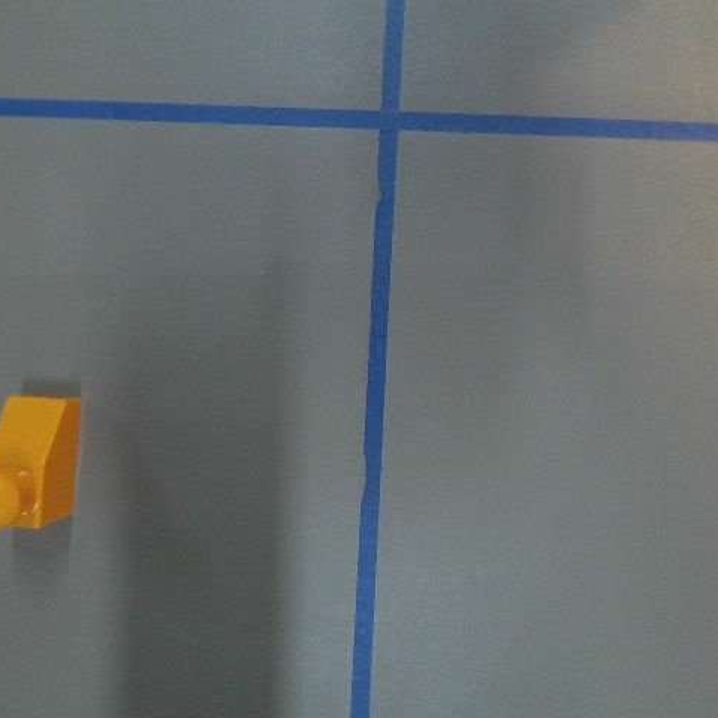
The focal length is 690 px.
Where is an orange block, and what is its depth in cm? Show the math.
Pixel: (24, 489)
Opposite edges: (17, 526), (27, 396)
Size in the image = sqrt((27 - 17)^2 + (526 - 396)^2) = 130 px
Physical size ≈ 6.6 cm
Depth = focal length * physical size / size in the image = 690 * 6.6 / 130 = 35.0 cm
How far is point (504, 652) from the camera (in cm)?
37.4
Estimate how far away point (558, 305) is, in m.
0.38
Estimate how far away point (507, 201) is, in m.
0.38
